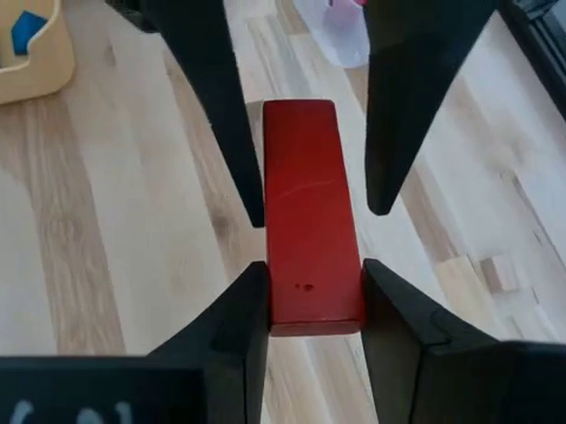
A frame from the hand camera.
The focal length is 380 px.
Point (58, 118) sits 328 mm from the camera.
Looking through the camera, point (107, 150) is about 327 mm away.
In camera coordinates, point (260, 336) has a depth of 77 mm.
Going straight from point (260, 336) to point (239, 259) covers 242 mm.
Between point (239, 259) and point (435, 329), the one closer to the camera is point (435, 329).
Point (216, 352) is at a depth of 59 mm.
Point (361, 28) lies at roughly 417 mm from the camera.
